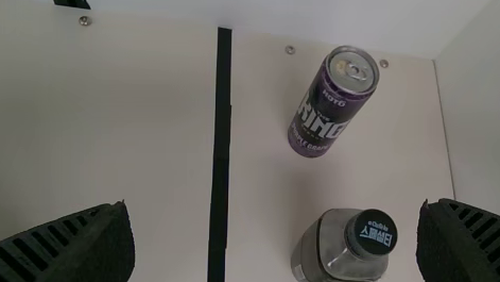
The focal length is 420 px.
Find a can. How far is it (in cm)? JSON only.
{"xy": [345, 82], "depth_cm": 39.2}
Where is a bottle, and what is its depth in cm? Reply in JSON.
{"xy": [345, 247], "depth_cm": 34.4}
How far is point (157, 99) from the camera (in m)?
0.49
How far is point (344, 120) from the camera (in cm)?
43.6
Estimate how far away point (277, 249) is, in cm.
47.5
